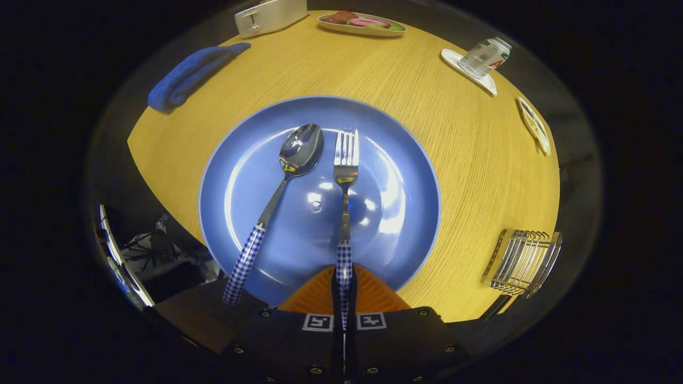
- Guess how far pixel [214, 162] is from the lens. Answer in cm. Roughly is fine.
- 12 cm.
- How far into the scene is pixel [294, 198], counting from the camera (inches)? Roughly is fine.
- 6 in.
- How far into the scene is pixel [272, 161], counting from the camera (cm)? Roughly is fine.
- 15 cm.
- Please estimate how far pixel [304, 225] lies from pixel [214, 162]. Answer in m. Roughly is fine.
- 0.11 m.
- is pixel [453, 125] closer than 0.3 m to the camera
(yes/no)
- Yes.
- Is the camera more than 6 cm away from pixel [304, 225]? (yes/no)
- Yes.
